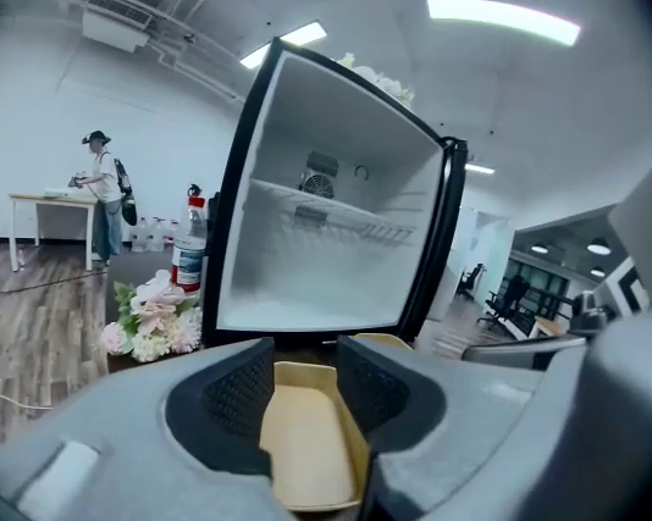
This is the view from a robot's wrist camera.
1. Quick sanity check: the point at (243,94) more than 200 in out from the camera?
Nope
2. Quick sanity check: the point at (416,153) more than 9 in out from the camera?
Yep
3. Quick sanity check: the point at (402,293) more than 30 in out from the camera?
Nope
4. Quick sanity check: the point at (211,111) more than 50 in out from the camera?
Yep
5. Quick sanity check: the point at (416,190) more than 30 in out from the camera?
Nope
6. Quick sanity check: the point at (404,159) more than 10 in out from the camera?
Yep
